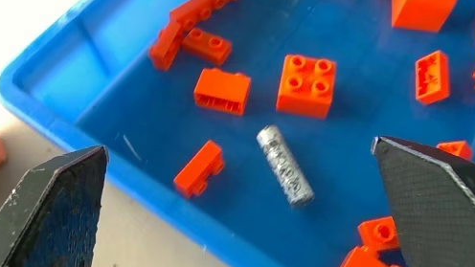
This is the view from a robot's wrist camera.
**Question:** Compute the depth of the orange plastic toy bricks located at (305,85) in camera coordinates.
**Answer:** ~21.6 centimeters

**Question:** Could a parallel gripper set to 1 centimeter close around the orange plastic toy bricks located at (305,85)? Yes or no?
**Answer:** No

